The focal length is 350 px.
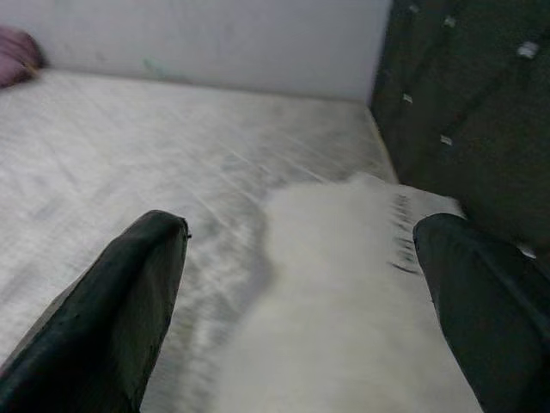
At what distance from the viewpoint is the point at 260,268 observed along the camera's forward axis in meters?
0.428

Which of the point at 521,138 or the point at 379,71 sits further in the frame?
the point at 379,71

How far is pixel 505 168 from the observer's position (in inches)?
17.14

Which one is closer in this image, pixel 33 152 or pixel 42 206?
pixel 42 206

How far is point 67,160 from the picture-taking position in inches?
32.08

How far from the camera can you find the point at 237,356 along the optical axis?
33.3 cm

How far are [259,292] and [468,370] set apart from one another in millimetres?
317

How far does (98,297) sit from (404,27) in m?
1.058

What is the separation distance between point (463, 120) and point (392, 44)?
575 mm

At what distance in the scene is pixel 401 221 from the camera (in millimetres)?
427

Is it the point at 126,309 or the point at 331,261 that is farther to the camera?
the point at 331,261

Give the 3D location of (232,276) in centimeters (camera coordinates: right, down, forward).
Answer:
(-6.9, 11.9, 56.9)

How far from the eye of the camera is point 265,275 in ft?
1.333

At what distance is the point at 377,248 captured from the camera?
0.384 m

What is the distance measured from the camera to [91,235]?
0.614 m

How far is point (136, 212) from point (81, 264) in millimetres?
148

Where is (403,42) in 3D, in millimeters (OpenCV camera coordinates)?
(339, -424, 918)

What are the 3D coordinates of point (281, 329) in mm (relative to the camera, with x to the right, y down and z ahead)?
(6, 118, 329)

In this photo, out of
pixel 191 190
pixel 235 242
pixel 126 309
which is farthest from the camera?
pixel 191 190

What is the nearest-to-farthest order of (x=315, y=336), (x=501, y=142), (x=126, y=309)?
(x=126, y=309), (x=315, y=336), (x=501, y=142)

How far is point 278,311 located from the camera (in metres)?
0.346

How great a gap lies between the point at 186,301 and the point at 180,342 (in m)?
0.067
